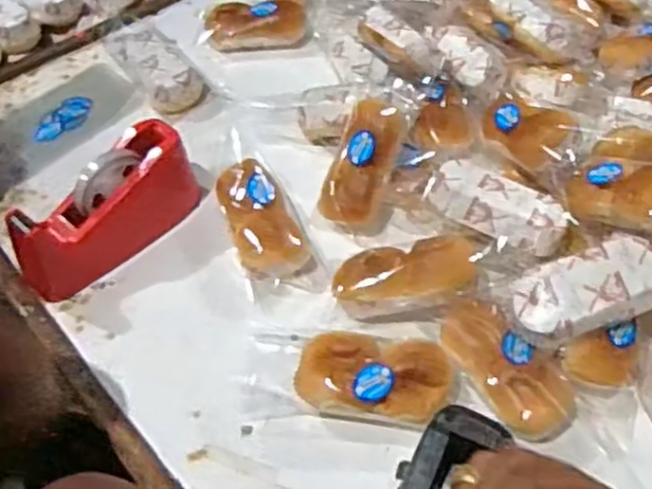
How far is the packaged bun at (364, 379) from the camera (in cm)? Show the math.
Edge pixels: (296, 368), (453, 389)
Physical size: about 14.8 cm
Size in the image = sqrt((453 - 296)^2 + (389 - 368)^2) = 158 px
Focal length: about 720 px
Depth = focal length * physical size / size in the image = 720 * 14.8 / 158 = 67.4 cm
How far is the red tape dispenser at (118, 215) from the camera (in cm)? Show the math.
Edge pixels: (19, 271), (187, 156)
Physical size: about 21.8 cm
Size in the image = sqrt((187 - 19)^2 + (271 - 156)^2) = 204 px
Depth = focal length * physical size / size in the image = 720 * 21.8 / 204 = 76.9 cm
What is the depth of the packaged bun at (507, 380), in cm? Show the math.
Edge pixels: (458, 303), (561, 433)
Physical size: about 15.6 cm
Size in the image = sqrt((561 - 458)^2 + (433 - 303)^2) = 166 px
Depth = focal length * physical size / size in the image = 720 * 15.6 / 166 = 67.7 cm
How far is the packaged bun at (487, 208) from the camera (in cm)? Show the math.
Edge pixels: (431, 175), (563, 241)
Physical size: about 15.2 cm
Size in the image = sqrt((563 - 431)^2 + (241 - 175)^2) = 148 px
Depth = focal length * physical size / size in the image = 720 * 15.2 / 148 = 73.9 cm
